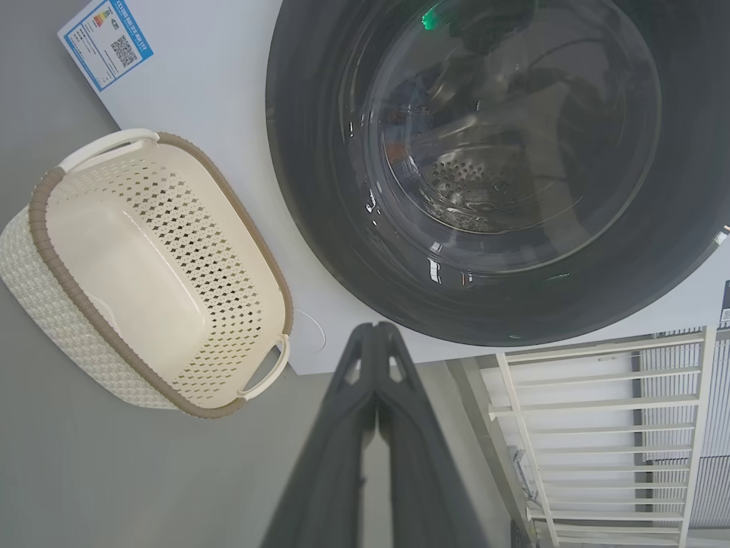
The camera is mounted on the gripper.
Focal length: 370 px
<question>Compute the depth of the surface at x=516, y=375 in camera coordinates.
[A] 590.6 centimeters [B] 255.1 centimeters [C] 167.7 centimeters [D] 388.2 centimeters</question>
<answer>C</answer>
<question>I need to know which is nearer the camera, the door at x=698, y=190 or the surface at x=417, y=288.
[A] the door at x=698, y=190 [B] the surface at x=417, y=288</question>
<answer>A</answer>
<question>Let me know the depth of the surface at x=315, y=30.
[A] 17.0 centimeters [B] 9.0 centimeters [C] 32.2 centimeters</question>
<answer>C</answer>
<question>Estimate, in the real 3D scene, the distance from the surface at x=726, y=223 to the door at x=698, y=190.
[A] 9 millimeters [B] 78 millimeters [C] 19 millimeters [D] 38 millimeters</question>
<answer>D</answer>
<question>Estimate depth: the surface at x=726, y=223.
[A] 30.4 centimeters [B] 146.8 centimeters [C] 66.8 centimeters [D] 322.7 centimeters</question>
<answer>A</answer>
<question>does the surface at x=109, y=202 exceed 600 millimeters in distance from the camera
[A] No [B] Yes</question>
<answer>A</answer>
